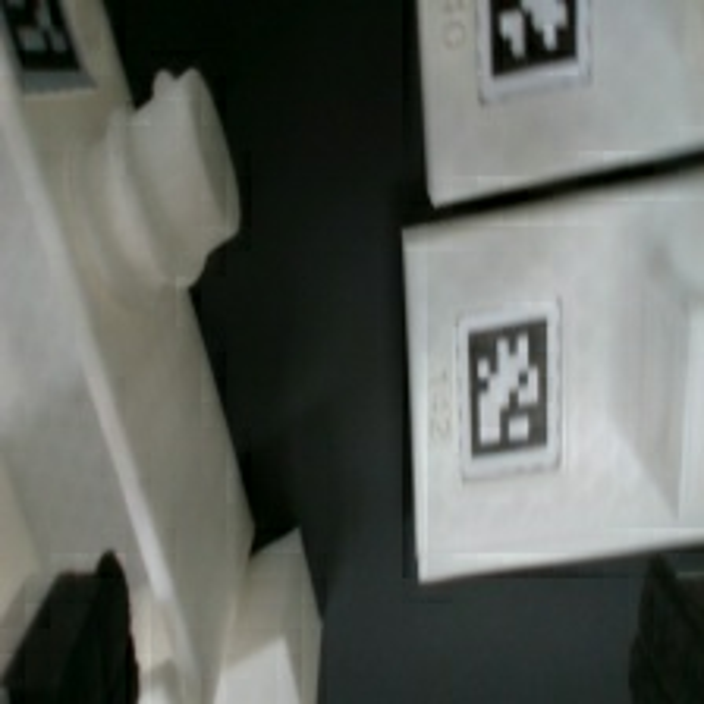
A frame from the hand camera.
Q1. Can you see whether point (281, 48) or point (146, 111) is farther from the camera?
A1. Point (281, 48)

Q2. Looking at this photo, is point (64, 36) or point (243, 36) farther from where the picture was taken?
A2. Point (243, 36)

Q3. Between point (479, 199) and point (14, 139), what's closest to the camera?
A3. Point (14, 139)

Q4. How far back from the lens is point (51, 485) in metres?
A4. About 0.147 m

